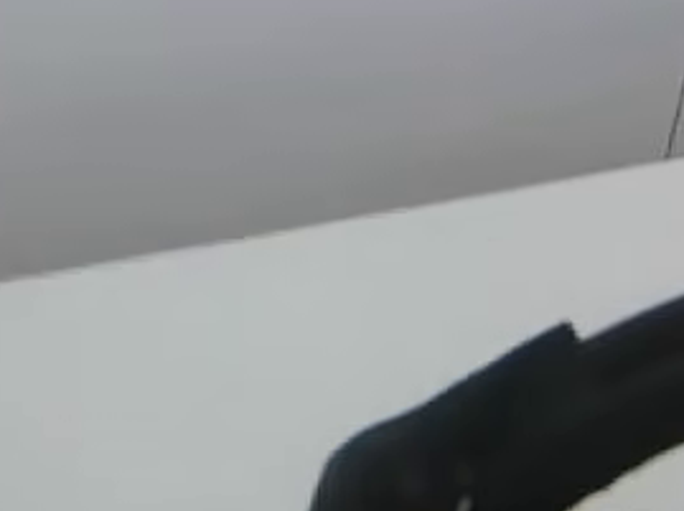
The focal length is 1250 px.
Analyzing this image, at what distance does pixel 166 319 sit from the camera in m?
0.48

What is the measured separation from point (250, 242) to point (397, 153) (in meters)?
0.10

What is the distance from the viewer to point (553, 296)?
19.40 inches

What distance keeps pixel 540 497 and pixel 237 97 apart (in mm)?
462

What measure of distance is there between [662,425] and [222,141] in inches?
18.60

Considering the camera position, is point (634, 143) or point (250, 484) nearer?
point (250, 484)

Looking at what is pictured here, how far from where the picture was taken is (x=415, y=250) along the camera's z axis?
516 mm

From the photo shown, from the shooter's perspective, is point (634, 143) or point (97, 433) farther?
point (634, 143)

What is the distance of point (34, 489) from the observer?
16.30 inches

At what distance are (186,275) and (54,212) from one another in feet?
0.24

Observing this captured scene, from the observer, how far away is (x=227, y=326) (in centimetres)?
48.0

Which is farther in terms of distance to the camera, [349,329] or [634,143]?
[634,143]

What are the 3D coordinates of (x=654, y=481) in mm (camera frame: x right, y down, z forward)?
(103, 75, 414)

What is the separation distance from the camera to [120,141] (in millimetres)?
526

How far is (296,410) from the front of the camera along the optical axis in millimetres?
442

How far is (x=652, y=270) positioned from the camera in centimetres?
50.4

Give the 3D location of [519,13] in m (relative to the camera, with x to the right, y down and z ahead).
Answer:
(0.079, -0.107, 0.562)

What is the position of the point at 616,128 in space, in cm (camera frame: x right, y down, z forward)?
(13.6, -6.3, 62.8)

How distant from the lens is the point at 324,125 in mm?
560

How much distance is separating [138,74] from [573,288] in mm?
194
